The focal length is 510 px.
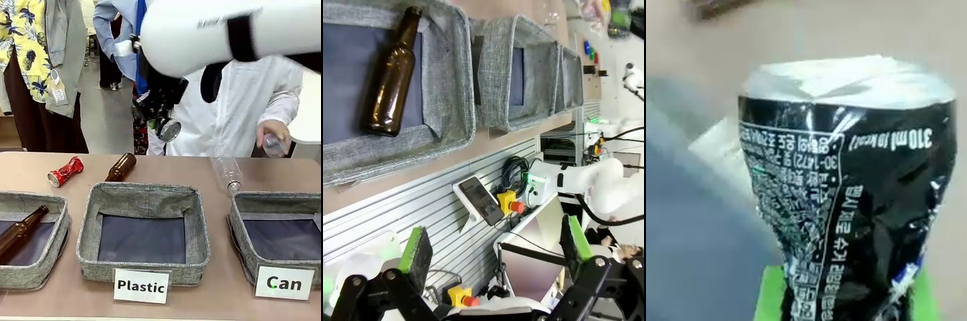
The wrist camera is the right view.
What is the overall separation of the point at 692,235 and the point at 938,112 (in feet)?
1.186

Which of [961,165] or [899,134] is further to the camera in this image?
[961,165]

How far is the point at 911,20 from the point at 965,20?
0.052 meters

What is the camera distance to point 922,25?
437 millimetres

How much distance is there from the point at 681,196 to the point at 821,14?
0.652ft

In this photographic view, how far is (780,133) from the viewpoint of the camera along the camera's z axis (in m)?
0.105

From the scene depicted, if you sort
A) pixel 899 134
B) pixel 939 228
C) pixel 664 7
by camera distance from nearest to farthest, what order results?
pixel 899 134 < pixel 664 7 < pixel 939 228

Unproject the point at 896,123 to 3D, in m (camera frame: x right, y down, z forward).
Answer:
(0.018, -0.008, 0.101)

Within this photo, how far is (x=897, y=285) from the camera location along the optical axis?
0.375ft

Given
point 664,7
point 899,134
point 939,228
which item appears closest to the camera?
point 899,134

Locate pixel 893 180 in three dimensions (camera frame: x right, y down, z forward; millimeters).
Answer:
(18, 4, 105)

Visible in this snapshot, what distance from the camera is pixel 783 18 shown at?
0.425 metres

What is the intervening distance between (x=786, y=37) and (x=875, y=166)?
13.48 inches

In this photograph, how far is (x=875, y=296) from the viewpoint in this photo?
4.48 inches

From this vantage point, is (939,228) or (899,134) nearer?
(899,134)

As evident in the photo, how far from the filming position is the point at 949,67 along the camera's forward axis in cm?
44.3

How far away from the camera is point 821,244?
110mm

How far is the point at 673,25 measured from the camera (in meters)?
0.417

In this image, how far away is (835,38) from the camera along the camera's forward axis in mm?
431

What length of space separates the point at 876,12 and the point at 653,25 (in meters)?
0.197

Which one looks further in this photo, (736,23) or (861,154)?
(736,23)

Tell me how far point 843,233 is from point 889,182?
0.015 m

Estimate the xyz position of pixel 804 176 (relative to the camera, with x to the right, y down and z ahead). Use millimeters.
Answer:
(0, 3, 105)
